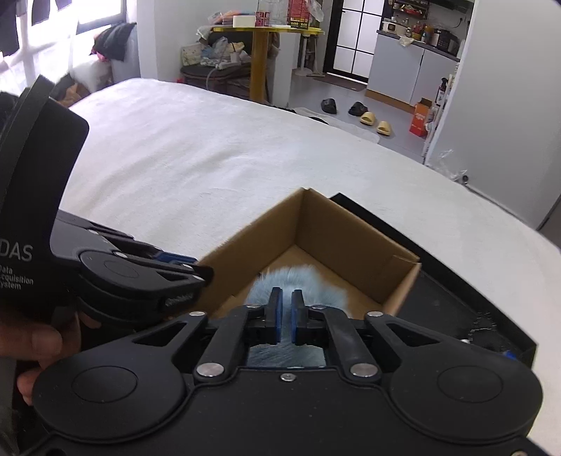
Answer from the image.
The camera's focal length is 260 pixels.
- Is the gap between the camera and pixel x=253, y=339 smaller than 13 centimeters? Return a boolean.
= true
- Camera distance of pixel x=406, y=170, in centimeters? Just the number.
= 54.8
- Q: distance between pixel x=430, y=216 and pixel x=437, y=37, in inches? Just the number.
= 97.1
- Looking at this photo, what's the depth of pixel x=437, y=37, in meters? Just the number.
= 1.650
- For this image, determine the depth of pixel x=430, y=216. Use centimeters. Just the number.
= 44.5
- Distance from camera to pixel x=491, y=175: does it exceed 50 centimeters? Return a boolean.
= true
